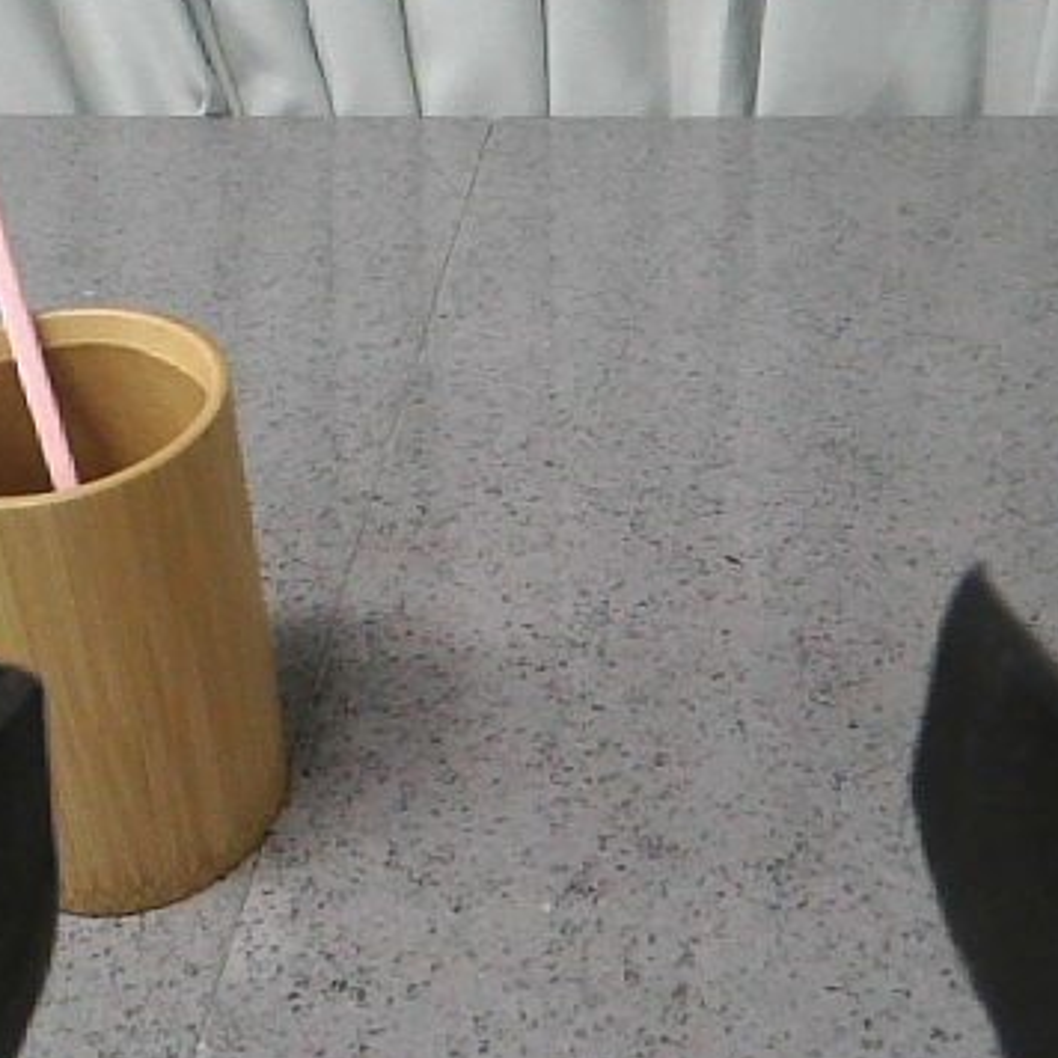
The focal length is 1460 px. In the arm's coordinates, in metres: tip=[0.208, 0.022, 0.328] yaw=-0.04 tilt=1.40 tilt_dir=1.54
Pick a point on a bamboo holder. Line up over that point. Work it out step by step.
Bamboo holder: pixel (114, 586)
Where the gripper would land: below the image
Error right in the image ≈ -0.086 m
Error up in the image ≈ 0.164 m
Image right, in the arm's axes = (cos(yaw), sin(yaw)) = (cos(-0.04), sin(-0.04)) = (0.999, -0.040)
Image up, in the arm's axes = (-sin(yaw), cos(yaw)) = (0.040, 0.999)
Move = error right × image right + error up × image up = -0.086 × (0.999, -0.040) + 0.164 × (0.040, 0.999) = (-0.079, 0.167) m
New position = tip + move = (0.208, 0.022) + (-0.079, 0.167) = (0.129, 0.189) m
Length of the move = √((-0.079)² + 0.167²) = 0.185 m
Lined up to begin with (within 0.02 m)? 0.185 ≥ 0.02, so no
